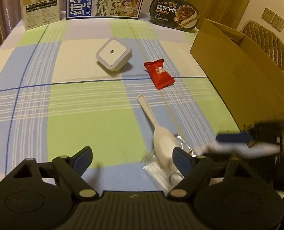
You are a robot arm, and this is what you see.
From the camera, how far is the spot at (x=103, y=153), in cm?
~21.1 centimeters
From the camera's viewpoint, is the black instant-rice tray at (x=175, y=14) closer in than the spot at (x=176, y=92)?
No
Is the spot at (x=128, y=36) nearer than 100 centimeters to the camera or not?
Yes
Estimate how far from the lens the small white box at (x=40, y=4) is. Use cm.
~31.6 centimeters
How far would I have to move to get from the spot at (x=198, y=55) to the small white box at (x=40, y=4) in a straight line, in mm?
~524 millimeters
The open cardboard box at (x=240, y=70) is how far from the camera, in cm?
~28.0 centimeters
